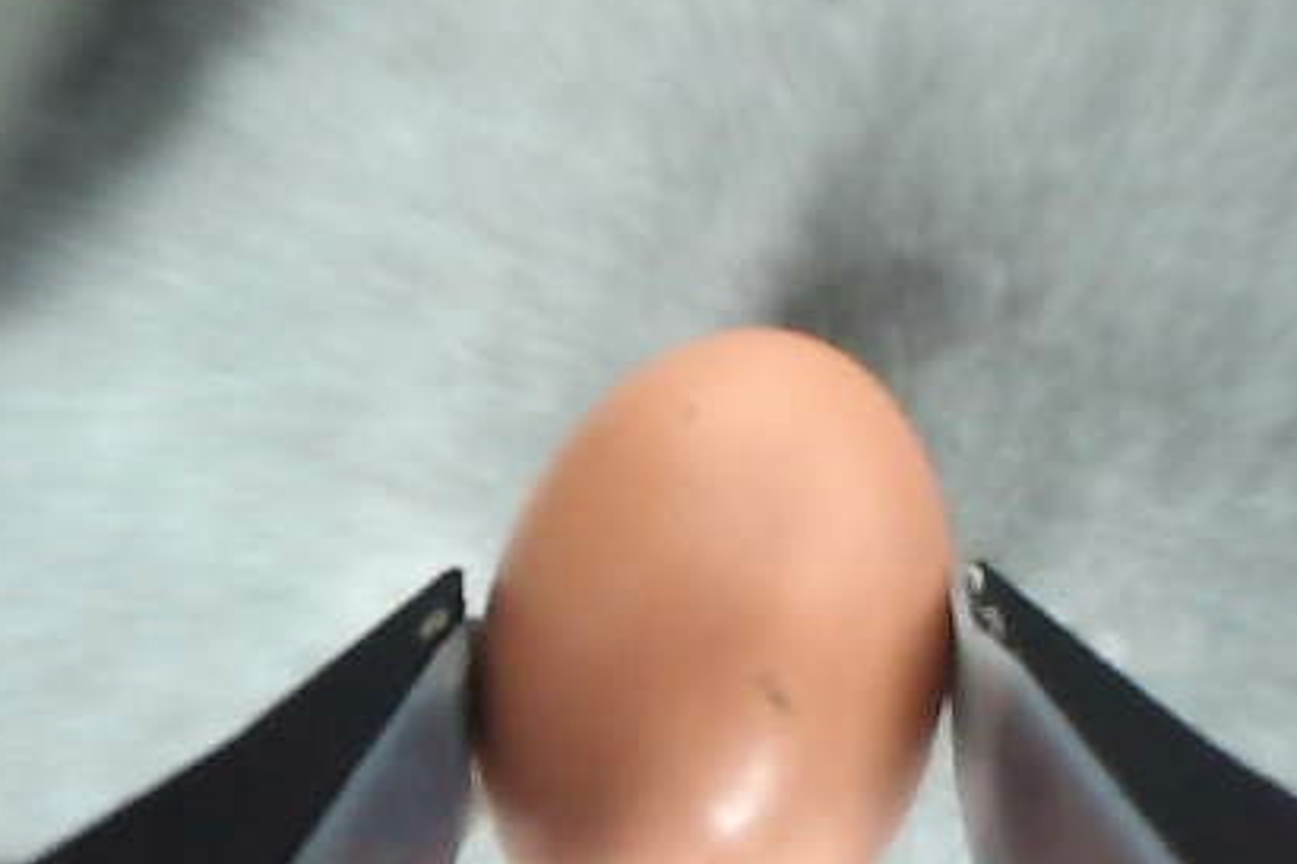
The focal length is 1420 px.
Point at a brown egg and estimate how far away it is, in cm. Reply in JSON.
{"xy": [713, 650], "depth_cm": 10.9}
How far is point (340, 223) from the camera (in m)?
0.174
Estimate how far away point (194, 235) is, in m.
0.177
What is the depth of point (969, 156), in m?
0.165
